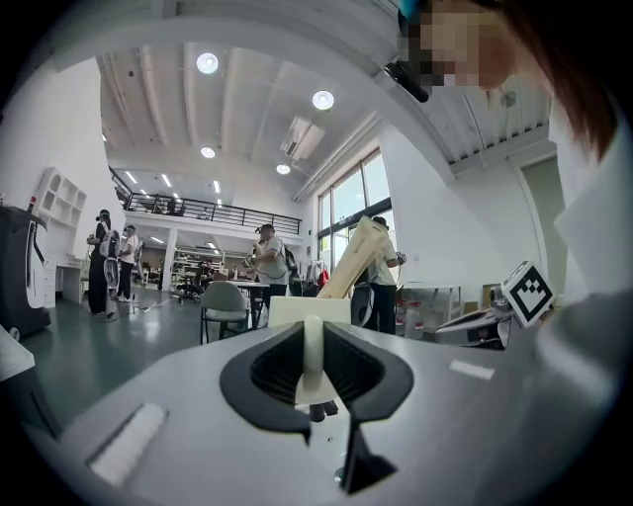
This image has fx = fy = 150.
Prompt: how far away is pixel [429, 245] from the camera in this shot
Response: 223 centimeters

Prompt: How far apart, point to point, are pixel [265, 179] and pixel [387, 255]?
Response: 692 centimeters

Prompt: Please report the distance between the lens and pixel [249, 230].
Response: 581 centimeters

